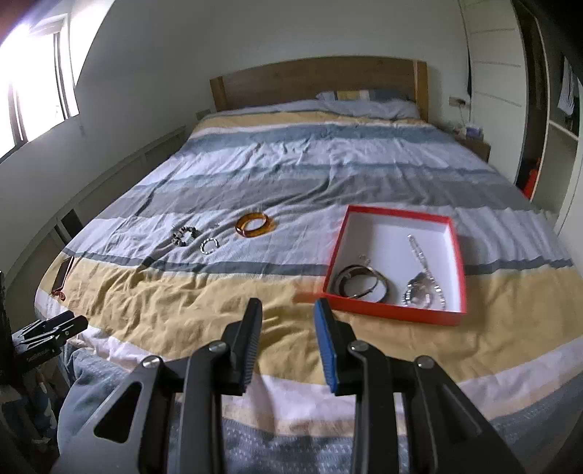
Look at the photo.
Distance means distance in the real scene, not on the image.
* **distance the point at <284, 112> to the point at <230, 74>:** 77cm
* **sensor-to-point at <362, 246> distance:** 38cm
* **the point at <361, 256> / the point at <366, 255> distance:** 1cm
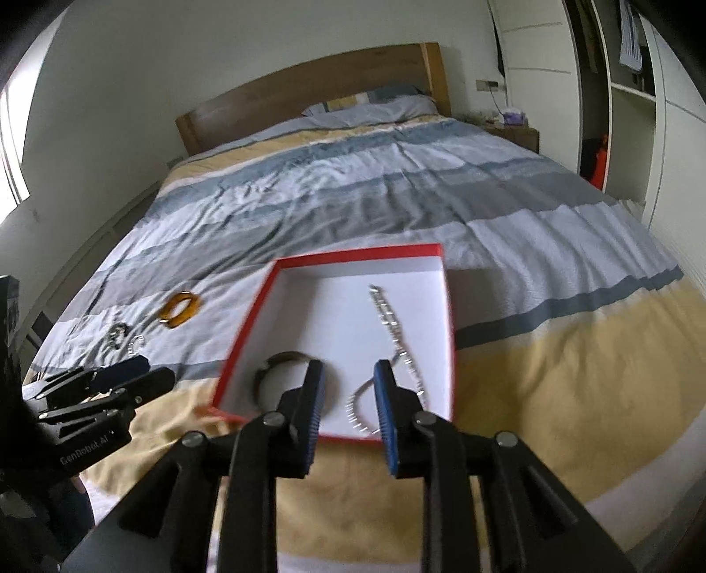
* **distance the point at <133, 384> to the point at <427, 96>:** 172cm
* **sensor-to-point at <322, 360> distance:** 26cm
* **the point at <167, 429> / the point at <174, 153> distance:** 218cm
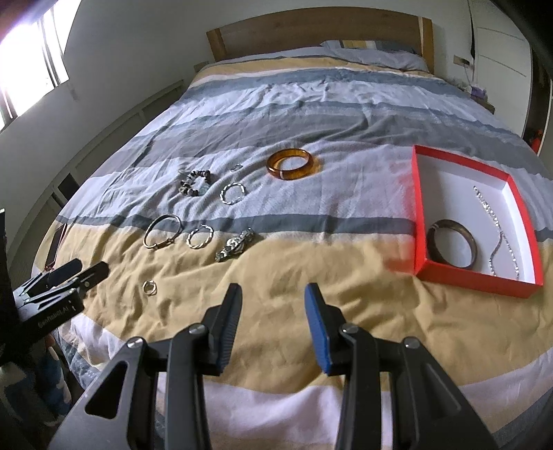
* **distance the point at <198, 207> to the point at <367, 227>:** 24cm
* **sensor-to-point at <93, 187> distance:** 50cm
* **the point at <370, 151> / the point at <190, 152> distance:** 38cm
